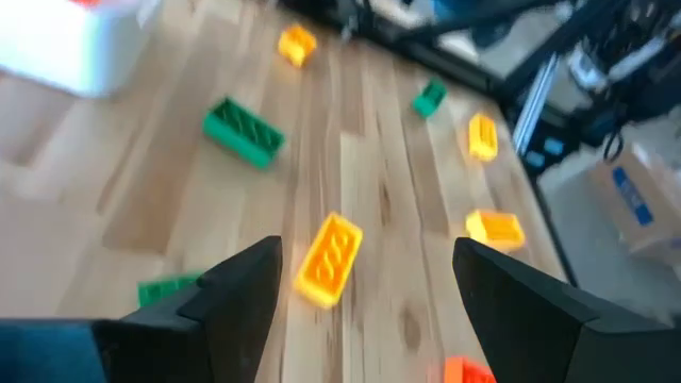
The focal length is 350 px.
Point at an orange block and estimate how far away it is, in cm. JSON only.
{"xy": [327, 259], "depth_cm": 26.0}
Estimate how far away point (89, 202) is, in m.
0.222
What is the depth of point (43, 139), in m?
0.228
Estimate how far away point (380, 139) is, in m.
0.399
